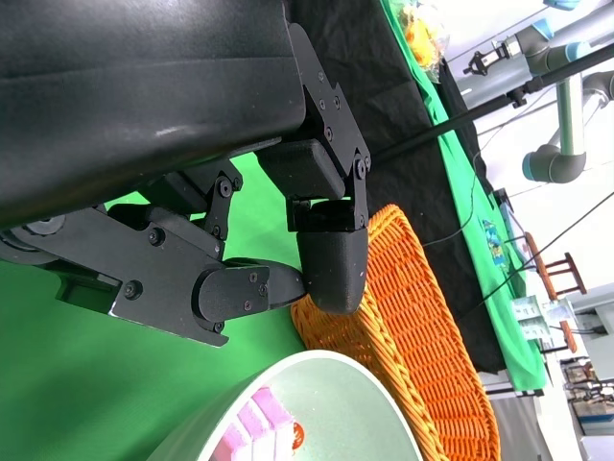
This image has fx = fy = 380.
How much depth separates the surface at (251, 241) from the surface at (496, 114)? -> The gap is 144.2 cm.
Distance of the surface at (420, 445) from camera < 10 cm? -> no
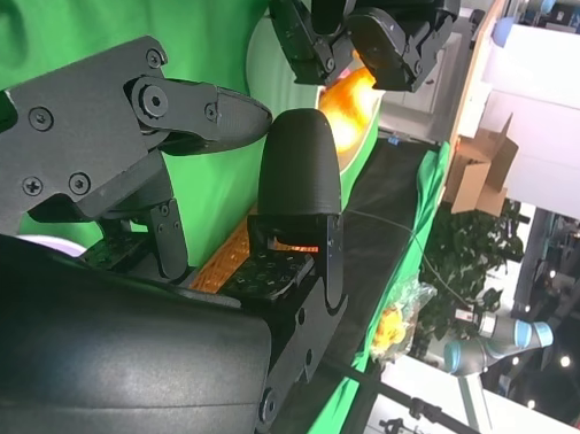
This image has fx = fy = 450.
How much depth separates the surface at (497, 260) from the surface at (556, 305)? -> The gap is 92.1 cm.
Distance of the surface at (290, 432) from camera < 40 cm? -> no
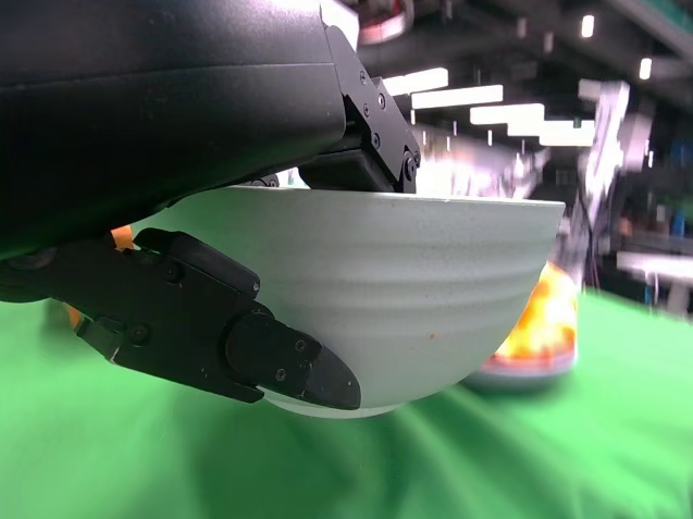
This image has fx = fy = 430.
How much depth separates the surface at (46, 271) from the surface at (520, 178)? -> The gap is 222.9 cm.
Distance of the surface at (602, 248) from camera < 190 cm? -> no
